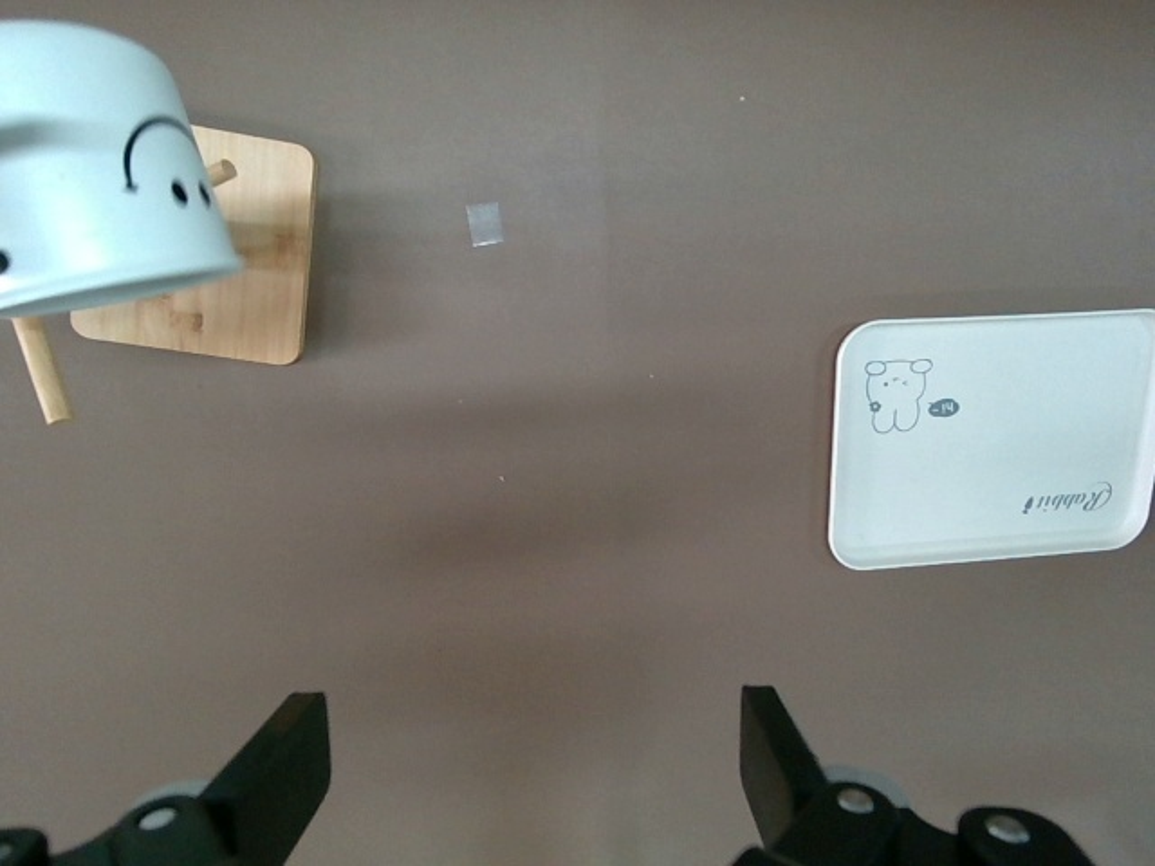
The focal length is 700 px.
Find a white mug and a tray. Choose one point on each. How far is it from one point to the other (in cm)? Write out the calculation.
White mug: at (110, 215), depth ≈ 25.6 cm
Tray: at (993, 433), depth ≈ 60.8 cm
Difference in the image plane ≈ 53.9 cm
Depth difference = 60.8 - 25.6 = 35.2 cm
Straight-line distance = √(difference in the image plane² + depth difference²) = √(53.9² + 35.2²) = 64.4 cm
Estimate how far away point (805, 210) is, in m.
0.550
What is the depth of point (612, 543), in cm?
59.6
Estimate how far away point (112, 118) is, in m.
0.258
